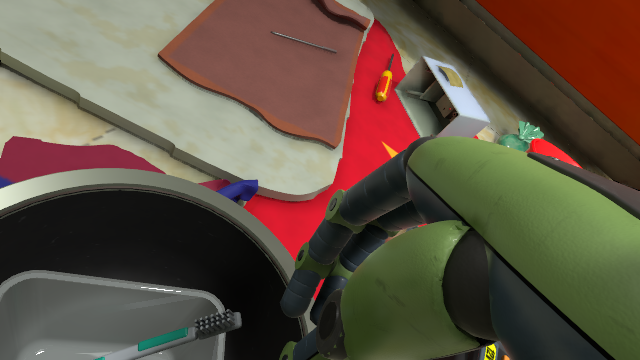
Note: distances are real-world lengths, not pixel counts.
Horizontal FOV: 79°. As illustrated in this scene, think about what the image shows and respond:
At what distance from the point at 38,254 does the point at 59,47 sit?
279 mm

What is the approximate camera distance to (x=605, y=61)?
0.740 metres

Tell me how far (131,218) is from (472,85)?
1.037 m

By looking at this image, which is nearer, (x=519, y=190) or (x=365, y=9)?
(x=519, y=190)

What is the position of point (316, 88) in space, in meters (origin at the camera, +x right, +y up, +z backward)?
(-0.006, 0.151, -0.643)

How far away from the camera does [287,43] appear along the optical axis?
27.15 inches

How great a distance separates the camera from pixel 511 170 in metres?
0.083

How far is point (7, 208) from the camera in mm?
212

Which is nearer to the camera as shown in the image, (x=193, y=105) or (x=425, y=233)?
(x=425, y=233)

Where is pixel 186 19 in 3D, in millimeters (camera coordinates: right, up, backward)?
(-203, 244, -592)

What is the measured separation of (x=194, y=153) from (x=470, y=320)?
1.332 ft

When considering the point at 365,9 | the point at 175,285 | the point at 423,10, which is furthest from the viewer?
the point at 423,10

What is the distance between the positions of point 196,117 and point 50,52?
0.163 metres

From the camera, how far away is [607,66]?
74.1 centimetres

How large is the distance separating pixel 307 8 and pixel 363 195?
0.751 metres

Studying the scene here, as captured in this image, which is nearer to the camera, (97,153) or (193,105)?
(97,153)

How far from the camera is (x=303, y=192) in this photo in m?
0.487

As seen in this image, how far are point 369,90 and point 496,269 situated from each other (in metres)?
0.735

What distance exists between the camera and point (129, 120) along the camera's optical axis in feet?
1.383

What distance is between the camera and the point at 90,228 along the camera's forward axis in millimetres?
277

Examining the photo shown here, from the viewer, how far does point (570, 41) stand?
753mm

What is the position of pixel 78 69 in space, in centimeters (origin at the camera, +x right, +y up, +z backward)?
(-26.5, 12.1, -42.8)

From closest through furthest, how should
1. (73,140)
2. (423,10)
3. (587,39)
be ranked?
1. (73,140)
2. (587,39)
3. (423,10)
